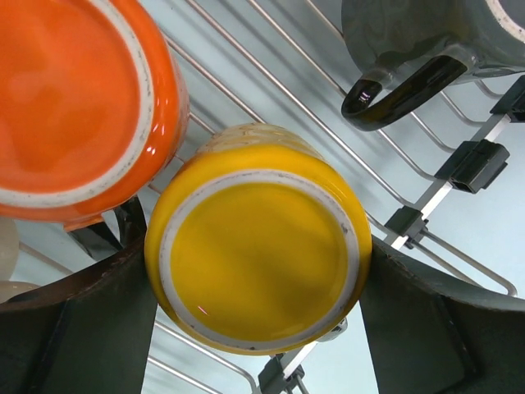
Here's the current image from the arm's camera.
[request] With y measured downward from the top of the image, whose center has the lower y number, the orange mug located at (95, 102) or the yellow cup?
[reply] the orange mug
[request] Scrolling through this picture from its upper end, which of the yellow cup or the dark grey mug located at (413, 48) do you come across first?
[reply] the dark grey mug
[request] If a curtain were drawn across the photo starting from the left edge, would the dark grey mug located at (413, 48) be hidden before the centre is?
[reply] no
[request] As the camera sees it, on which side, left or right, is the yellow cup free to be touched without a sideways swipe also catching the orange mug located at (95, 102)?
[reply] right
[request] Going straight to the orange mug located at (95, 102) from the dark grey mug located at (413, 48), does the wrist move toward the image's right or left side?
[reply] left
